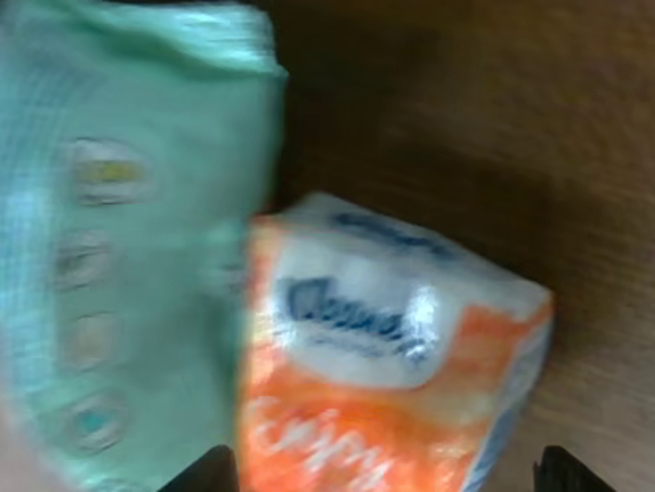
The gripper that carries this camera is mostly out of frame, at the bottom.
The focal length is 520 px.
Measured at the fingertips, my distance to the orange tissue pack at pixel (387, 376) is 2.0 centimeters.
